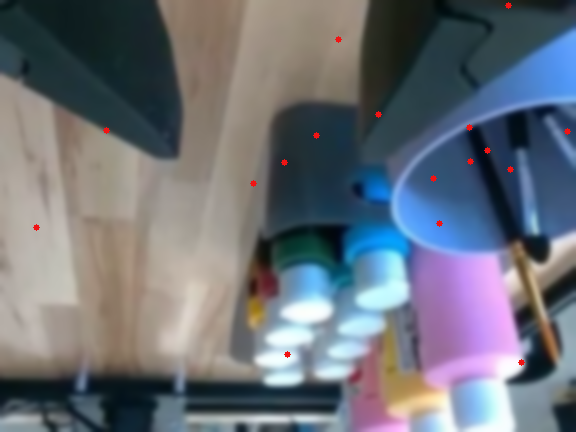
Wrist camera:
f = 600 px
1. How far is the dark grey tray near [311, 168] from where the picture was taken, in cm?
29.4 cm
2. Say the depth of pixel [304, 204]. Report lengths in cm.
28.2 cm
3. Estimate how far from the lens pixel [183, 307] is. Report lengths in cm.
53.8 cm
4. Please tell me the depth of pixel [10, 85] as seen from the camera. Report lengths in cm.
30.3 cm
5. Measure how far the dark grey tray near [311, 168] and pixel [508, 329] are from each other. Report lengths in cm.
12.4 cm
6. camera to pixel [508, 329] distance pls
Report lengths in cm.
28.3 cm
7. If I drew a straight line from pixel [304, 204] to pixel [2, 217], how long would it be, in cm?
22.9 cm
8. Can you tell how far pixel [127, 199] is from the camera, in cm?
39.1 cm
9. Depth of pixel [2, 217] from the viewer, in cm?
40.1 cm
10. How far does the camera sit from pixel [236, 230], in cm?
42.8 cm
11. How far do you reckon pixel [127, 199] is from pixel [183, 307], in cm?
17.4 cm
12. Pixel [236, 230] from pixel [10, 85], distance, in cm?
17.8 cm
